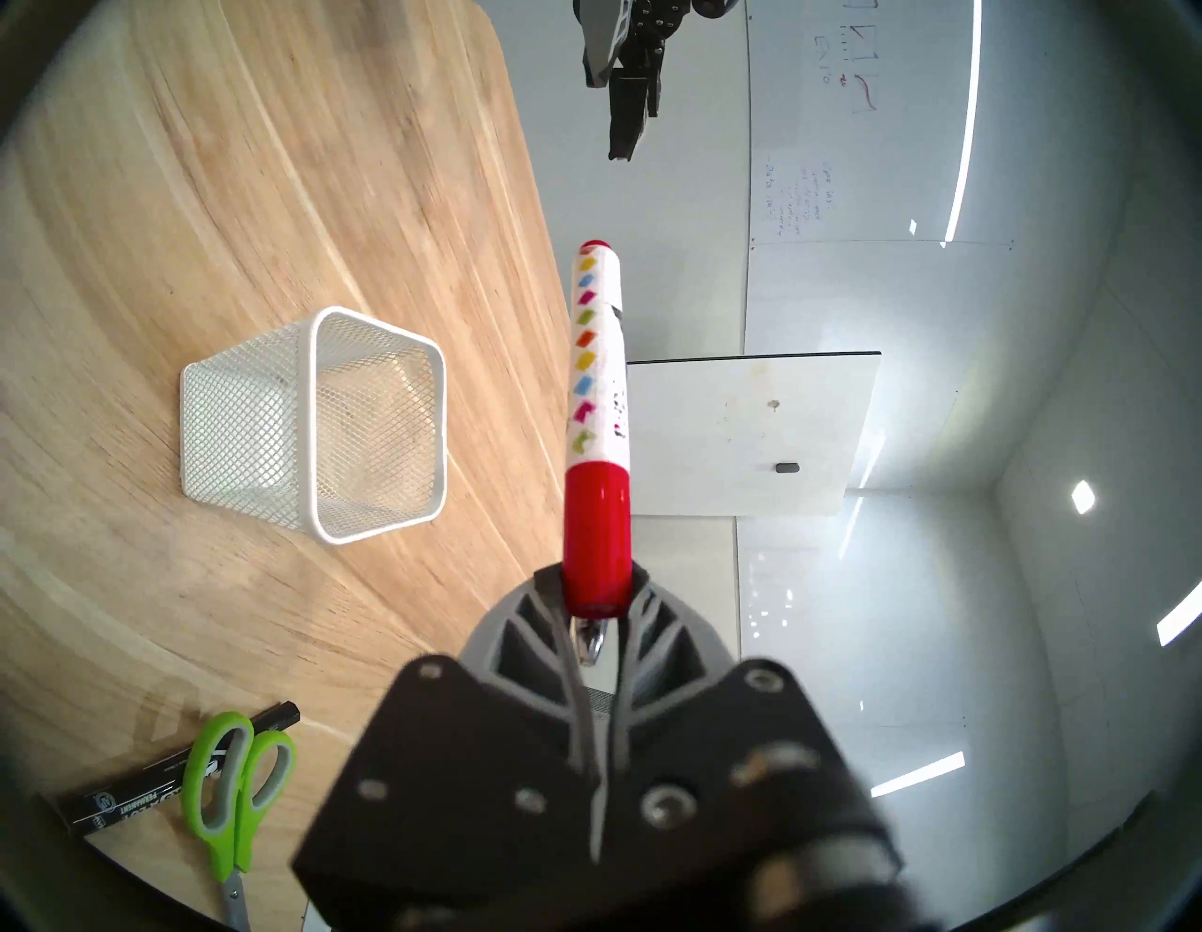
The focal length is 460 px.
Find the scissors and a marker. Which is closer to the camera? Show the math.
Scissors: at (227, 827), depth ≈ 17.3 cm
Marker: at (598, 428), depth ≈ 11.7 cm
Comparison: 11.7 < 17.3
Closer: marker
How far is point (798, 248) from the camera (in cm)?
193.0
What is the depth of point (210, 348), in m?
0.22
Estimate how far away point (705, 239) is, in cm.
197.5
